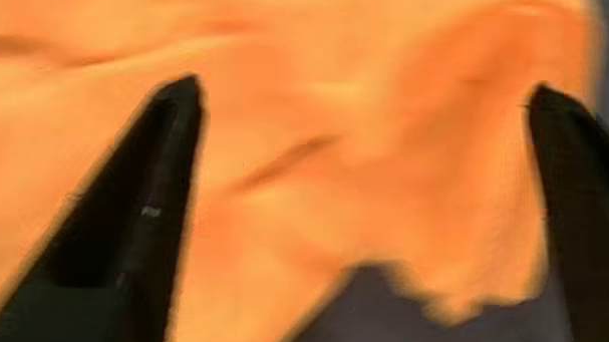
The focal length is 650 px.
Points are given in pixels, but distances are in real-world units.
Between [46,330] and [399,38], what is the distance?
5.83 inches

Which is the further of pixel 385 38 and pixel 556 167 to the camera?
pixel 385 38

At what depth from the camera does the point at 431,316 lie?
238mm

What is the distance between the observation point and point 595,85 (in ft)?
0.737

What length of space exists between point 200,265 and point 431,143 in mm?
91

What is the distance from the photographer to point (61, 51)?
210mm

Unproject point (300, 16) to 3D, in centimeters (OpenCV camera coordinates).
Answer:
(-0.1, -4.9, 20.2)

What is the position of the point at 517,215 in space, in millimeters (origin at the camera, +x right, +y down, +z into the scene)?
(68, 14, 210)

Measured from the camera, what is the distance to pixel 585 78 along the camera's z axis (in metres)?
0.212

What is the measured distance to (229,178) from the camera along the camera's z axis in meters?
0.221

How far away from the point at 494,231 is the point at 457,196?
0.052 feet

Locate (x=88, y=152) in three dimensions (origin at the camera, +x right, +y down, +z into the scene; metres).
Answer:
(-0.070, -0.006, 0.212)

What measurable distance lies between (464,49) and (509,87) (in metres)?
0.020

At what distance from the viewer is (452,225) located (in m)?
0.212

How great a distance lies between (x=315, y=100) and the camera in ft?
0.674

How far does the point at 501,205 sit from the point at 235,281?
0.308 feet

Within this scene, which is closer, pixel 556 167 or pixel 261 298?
pixel 556 167

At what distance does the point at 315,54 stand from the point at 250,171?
4.6 centimetres

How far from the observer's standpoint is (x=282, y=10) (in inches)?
8.00

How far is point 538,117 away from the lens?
11.4 centimetres
